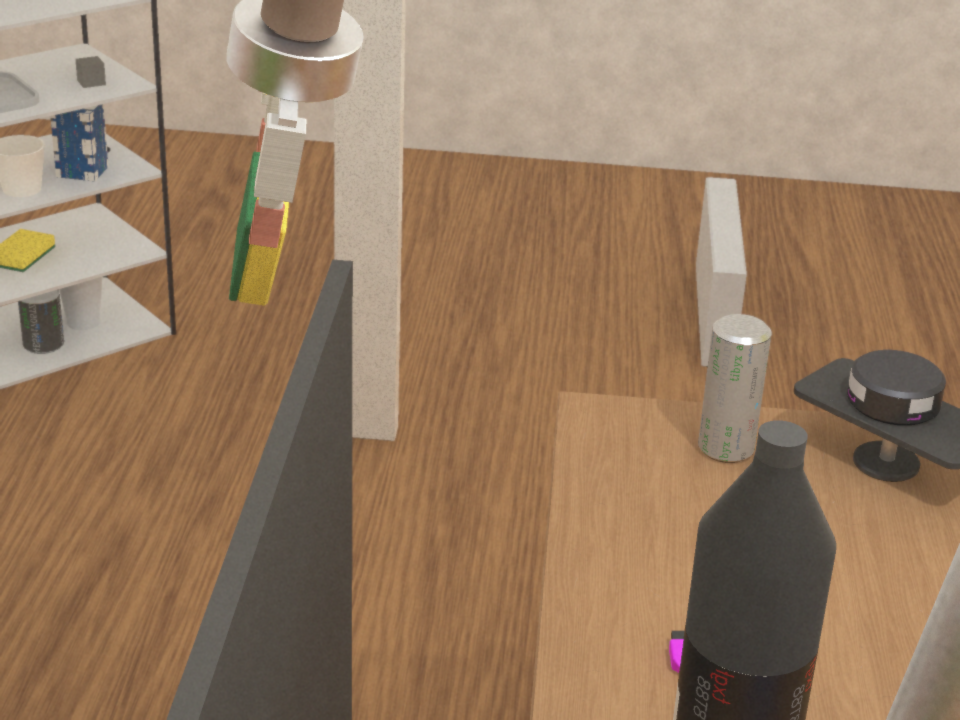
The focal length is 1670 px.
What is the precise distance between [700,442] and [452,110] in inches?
95.13

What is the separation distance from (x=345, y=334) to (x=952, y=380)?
1798 mm

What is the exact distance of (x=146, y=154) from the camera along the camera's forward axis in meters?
3.846

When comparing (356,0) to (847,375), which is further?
(356,0)

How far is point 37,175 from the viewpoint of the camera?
2.856 m

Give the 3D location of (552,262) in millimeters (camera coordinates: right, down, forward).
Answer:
(150, -201, 3453)

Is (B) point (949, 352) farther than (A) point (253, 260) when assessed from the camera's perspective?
Yes

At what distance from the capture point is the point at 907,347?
10.505 feet

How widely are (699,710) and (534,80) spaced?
2854mm

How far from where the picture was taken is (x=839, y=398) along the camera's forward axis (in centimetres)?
154.9

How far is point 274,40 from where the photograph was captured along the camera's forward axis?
1.046 meters

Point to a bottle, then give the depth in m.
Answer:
(758, 591), 1.036 m

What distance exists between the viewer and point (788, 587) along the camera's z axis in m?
1.034

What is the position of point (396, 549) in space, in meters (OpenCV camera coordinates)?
(-0.129, 0.293, 2.584)

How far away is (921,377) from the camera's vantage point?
1.519 metres

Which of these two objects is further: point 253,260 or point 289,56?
point 253,260

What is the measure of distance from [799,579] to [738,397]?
0.500 metres

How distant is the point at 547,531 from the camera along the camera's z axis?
4.786 ft
